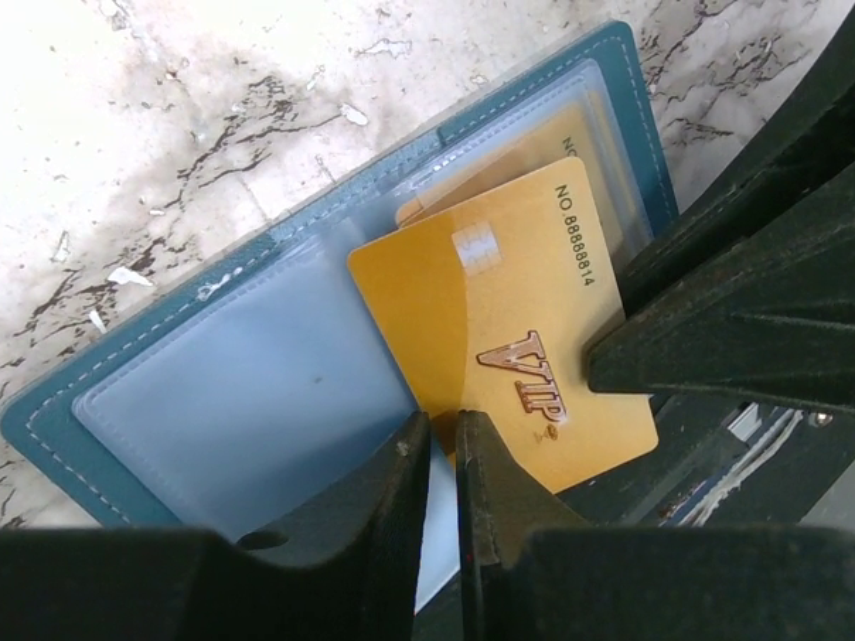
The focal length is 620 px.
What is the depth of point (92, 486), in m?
0.117
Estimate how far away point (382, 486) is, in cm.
9.5
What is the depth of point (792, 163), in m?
0.125
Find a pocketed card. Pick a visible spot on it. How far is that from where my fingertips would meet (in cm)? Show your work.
Where the fingertips would meet: at (443, 424), depth: about 14.9 cm
Pocketed card: at (486, 283), depth: about 13.6 cm
Forward = object depth - fingertip depth = 13.6 - 14.9 = -1.3 cm
Right of the fingertips: about 1.0 cm
Down from the fingertips: about -3.3 cm
Straight-line distance = sqrt(forward^2 + right^2 + down^2) = sqrt((-1.3)^2 + 1.0^2 + (-3.3)^2) = 3.7 cm
